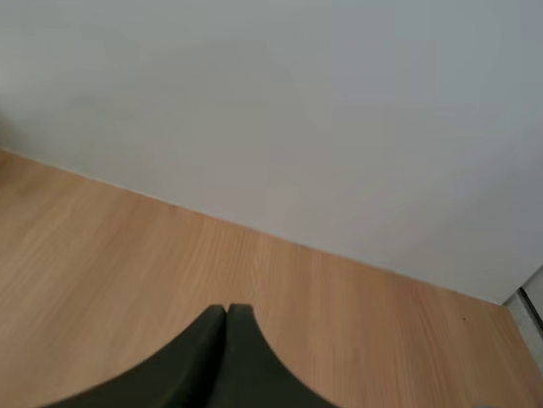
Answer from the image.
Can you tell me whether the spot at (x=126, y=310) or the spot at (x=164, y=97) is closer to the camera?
spot at (x=126, y=310)
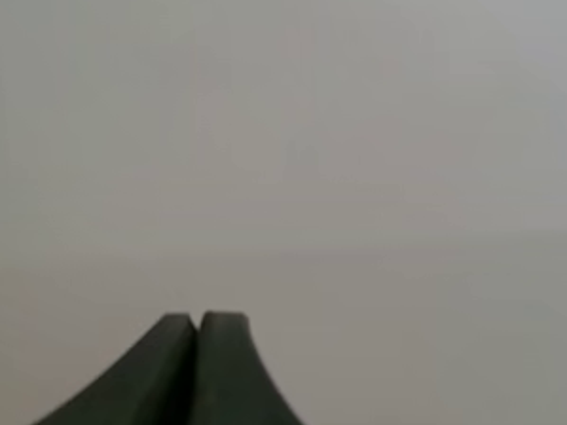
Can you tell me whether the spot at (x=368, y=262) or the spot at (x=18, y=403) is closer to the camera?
spot at (x=368, y=262)
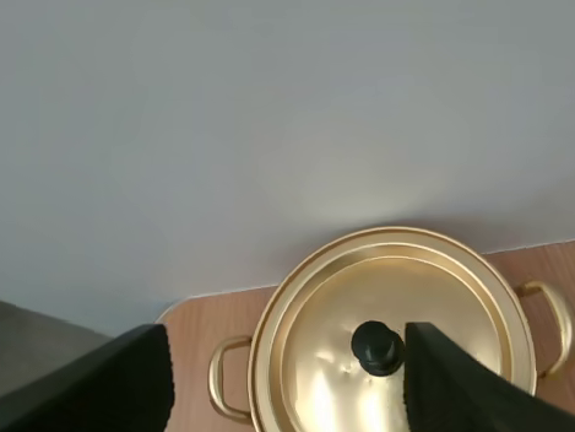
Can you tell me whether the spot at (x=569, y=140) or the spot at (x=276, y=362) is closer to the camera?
spot at (x=569, y=140)
